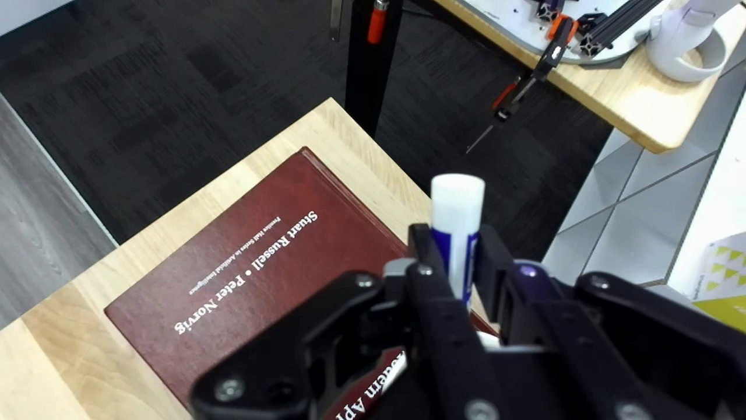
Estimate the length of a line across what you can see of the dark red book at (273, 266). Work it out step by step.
True size ≈ 19.4 cm
Edge pixels: (151, 366), (357, 198)
Size in pixels = √((357 − 151)² + (366 − 198)²) = 266 px
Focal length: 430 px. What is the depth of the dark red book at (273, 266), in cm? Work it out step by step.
Depth = focal length × true size ÷ size in pixels = 430 × 19.4 ÷ 266 = 31.4 cm
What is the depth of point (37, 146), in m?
1.25
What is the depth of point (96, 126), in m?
1.29
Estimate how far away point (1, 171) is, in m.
1.22
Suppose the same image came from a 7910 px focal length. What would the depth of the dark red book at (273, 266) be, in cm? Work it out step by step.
Depth = focal length × true size ÷ size in pixels = 7910 × 19.4 ÷ 266 = 576.9 cm
